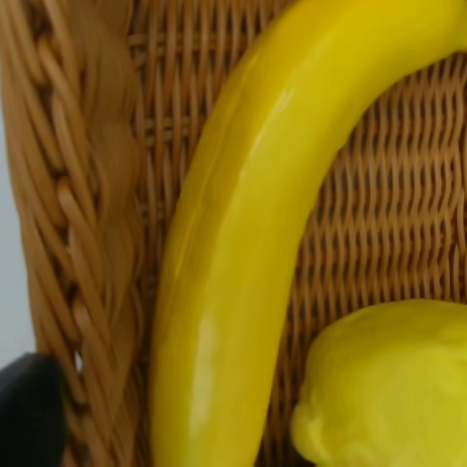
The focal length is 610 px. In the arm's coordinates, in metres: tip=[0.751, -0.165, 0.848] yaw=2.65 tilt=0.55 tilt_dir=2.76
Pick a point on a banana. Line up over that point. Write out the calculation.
Banana: at (264, 214)
Going straight down, the gripper lands at: (209, 298)
Offset right in the picture ≈ 0.017 m
Offset up in the picture ≈ 0.018 m
Picture right, in the arm's axes = (cos(yaw), sin(yaw)) = (cos(2.65), sin(2.65)) = (-0.882, 0.472)
Picture up, in the arm's axes = (-sin(yaw), cos(yaw)) = (-0.472, -0.882)
Move = offset right · picture right + offset up · picture up = 0.017 · (-0.882, 0.472) + 0.018 · (-0.472, -0.882) = (-0.023, -0.008) m
Target = tip + move = (0.751, -0.165) + (-0.023, -0.008) = (0.728, -0.173) m
Length of the move = √((-0.023)² + (-0.008)²) = 0.024 m
Already lined up (within 0.02 m)? 0.024 ≥ 0.02, so no
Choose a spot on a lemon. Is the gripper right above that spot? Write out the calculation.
Lemon: at (411, 386)
Going straight down, the gripper lands at: (209, 298)
Offset right in the picture ≈ 0.053 m
Offset up in the picture ≈ -0.033 m
Picture right, in the arm's axes = (cos(yaw), sin(yaw)) = (cos(2.65), sin(2.65)) = (-0.882, 0.472)
Picture up, in the arm's axes = (-sin(yaw), cos(yaw)) = (-0.472, -0.882)
Move = offset right · picture right + offset up · picture up = 0.053 · (-0.882, 0.472) + (-0.033) · (-0.472, -0.882) = (-0.031, 0.054) m
Target = tip + move = (0.751, -0.165) + (-0.031, 0.054) = (0.720, -0.111) m
Length of the move = √((-0.031)² + 0.054²) = 0.062 m
Lined up (within 0.02 m)? 0.062 ≥ 0.02, so no
